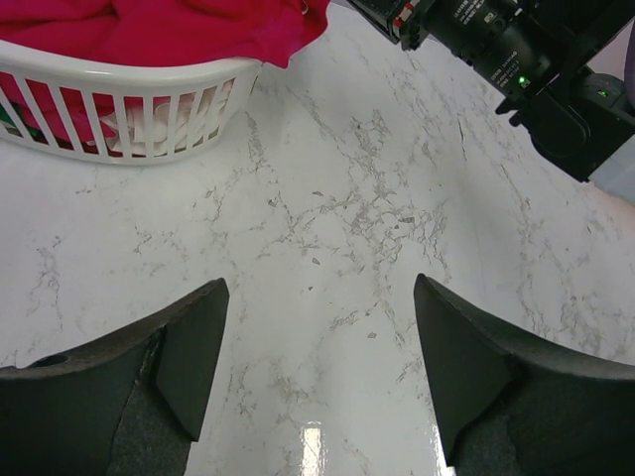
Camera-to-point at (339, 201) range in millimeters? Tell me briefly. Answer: Roughly 493 millimeters.
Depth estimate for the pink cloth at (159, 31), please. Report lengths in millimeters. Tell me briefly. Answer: The depth is 335 millimeters.
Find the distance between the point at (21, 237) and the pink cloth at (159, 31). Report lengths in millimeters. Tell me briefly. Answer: Approximately 227 millimeters.
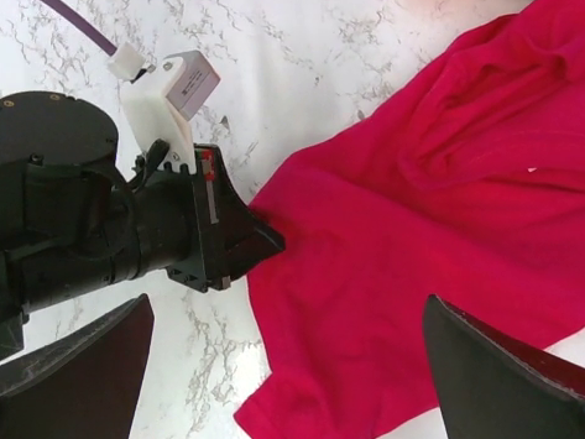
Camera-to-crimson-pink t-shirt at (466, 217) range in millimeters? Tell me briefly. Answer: Roughly 374 millimeters.
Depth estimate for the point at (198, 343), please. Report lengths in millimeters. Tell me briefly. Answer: The depth is 421 millimeters.
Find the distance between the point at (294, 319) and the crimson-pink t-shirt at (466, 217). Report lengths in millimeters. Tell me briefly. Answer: Approximately 160 millimeters.
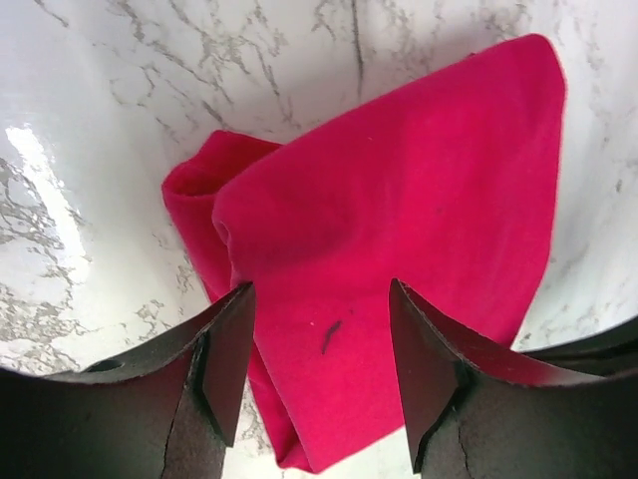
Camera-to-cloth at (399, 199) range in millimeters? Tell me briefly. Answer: Roughly 162 millimeters.
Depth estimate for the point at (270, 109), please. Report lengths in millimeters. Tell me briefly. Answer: The depth is 170 millimeters.
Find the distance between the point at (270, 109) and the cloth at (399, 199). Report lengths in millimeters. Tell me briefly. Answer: Approximately 68 millimeters.
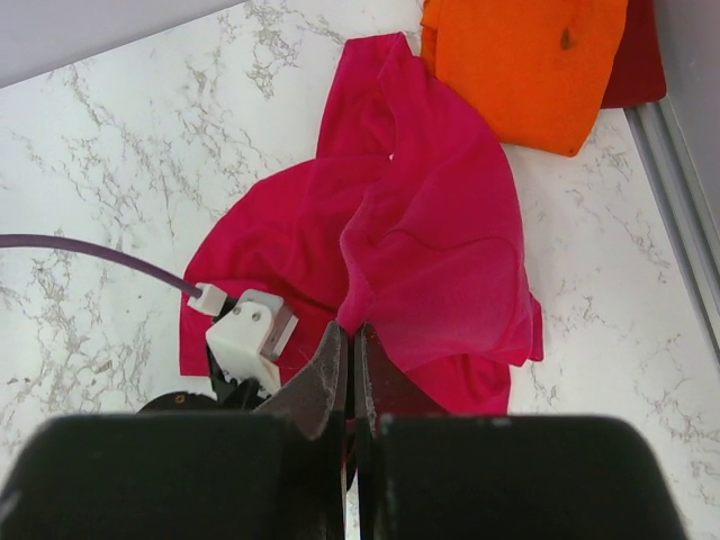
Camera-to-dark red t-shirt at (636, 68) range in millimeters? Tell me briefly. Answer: Roughly 437 millimeters.
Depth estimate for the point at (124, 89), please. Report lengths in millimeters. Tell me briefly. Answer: The depth is 557 millimeters.
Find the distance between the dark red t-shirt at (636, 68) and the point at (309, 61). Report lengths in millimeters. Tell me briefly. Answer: Approximately 348 millimeters.
